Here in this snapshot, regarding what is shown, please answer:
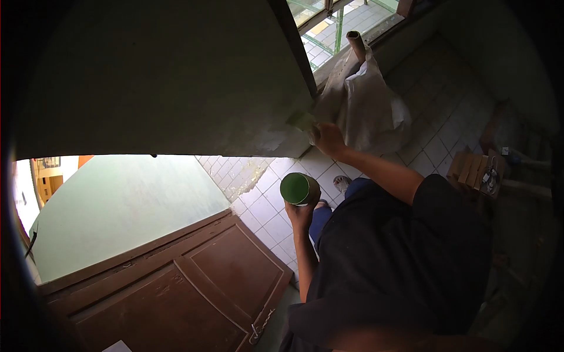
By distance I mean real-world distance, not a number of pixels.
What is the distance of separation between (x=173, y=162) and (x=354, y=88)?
1.718 metres

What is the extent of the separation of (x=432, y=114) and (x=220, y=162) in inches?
83.82

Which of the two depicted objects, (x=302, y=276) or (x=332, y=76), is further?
(x=332, y=76)

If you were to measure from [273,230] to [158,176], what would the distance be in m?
1.158

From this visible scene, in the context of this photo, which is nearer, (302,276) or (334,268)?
(334,268)

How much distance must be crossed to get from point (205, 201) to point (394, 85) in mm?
1988

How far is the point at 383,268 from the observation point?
0.203 m

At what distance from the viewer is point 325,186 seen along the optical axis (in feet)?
4.656

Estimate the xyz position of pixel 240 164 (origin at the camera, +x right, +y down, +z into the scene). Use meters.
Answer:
(-0.497, -0.124, 1.802)

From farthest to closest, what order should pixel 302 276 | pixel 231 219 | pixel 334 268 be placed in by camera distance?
pixel 231 219 → pixel 302 276 → pixel 334 268

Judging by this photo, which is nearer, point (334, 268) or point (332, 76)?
point (334, 268)

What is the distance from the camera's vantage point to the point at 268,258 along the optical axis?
1470 mm

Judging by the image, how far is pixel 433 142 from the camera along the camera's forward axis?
1108mm

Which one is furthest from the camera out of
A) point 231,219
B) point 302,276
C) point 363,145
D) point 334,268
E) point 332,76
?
point 231,219

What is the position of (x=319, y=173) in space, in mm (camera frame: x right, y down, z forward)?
(231, -24, 1395)

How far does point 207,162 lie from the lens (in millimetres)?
1935

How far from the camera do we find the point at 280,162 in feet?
4.914

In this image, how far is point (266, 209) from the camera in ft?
5.127

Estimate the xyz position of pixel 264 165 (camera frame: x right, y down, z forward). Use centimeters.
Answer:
(-23.7, -10.5, 170.9)

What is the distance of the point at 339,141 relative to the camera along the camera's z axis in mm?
480

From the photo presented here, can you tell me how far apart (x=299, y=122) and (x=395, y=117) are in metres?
0.600

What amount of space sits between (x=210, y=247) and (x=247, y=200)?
59.4cm

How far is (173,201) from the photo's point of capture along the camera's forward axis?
4.063 feet
